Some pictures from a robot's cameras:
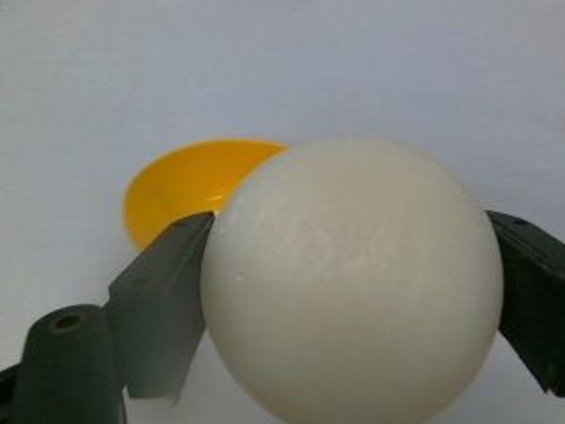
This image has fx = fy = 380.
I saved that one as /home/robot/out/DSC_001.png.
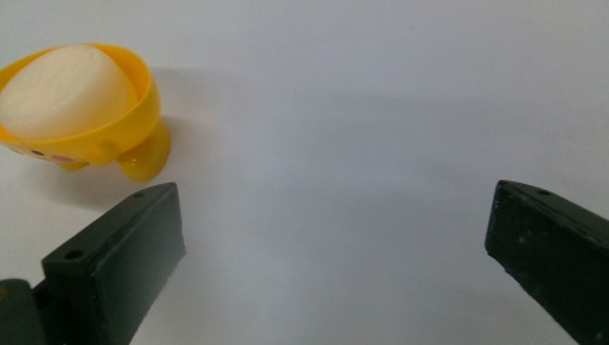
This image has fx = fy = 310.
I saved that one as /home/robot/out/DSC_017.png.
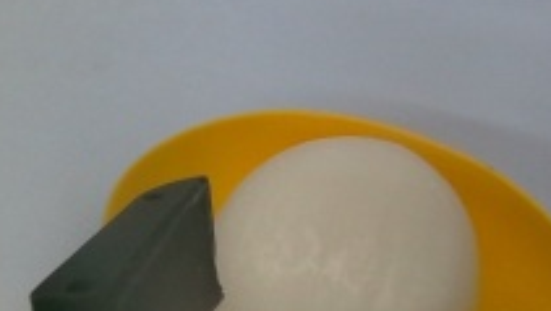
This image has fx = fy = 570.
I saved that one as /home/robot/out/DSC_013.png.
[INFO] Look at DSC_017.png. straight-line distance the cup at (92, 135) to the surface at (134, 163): 41mm
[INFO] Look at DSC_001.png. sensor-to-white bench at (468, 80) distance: 236mm
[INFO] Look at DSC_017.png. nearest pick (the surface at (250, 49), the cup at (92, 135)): the cup at (92, 135)
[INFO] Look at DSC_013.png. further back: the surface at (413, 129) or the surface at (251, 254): the surface at (413, 129)
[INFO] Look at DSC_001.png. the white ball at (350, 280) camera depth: 70mm
